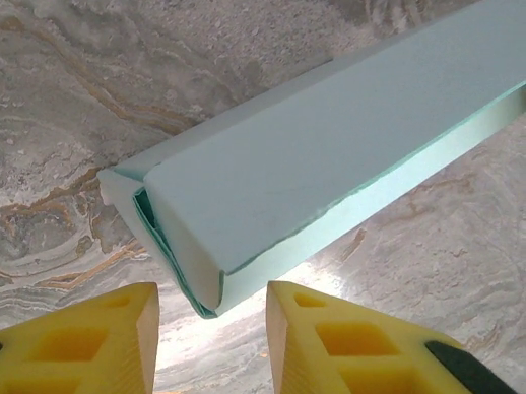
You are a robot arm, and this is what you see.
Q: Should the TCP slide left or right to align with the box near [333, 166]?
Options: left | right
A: right
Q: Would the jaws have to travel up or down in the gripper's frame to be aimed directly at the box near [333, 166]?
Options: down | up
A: up
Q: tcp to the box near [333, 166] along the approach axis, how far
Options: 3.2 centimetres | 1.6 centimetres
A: 1.6 centimetres
